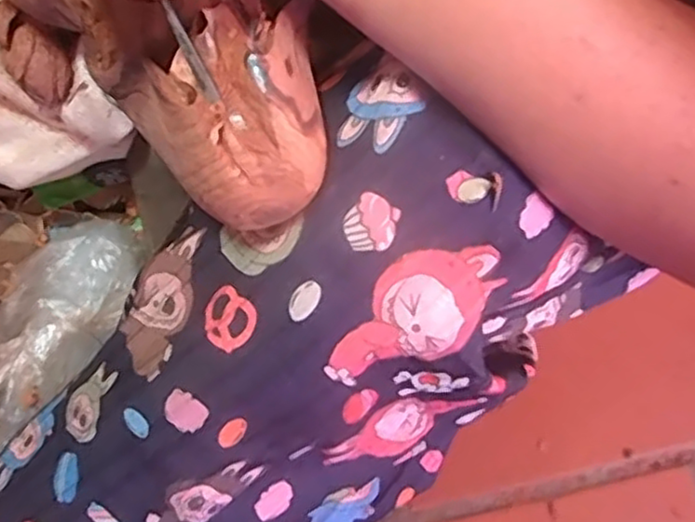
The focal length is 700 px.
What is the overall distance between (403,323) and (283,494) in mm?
94

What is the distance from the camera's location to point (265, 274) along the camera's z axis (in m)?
0.214

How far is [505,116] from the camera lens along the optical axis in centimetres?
20.4

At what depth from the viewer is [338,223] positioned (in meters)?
0.208

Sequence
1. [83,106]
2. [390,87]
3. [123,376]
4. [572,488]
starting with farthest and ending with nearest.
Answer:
1. [572,488]
2. [83,106]
3. [123,376]
4. [390,87]

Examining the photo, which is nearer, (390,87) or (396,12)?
(396,12)

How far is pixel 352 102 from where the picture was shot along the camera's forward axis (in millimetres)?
227

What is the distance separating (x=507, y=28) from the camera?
0.183m

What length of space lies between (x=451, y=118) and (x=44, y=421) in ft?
0.664

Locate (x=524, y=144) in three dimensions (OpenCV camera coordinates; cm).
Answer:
(5.1, -3.4, 21.0)

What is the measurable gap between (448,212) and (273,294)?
58mm

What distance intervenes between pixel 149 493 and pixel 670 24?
21.7 centimetres

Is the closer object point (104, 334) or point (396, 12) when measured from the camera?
point (396, 12)

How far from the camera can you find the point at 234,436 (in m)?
0.229

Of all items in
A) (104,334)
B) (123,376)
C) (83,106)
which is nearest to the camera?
(123,376)

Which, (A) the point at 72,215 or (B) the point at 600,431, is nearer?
(A) the point at 72,215

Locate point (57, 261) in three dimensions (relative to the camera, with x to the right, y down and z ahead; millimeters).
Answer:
(-161, 0, 371)

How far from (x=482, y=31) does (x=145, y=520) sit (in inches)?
7.74

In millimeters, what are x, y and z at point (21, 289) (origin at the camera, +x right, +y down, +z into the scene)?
(-180, 16, 368)

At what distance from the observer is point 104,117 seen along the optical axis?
311 mm

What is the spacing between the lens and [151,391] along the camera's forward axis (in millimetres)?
236

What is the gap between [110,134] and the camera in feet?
1.038

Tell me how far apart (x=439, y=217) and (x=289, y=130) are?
54 millimetres
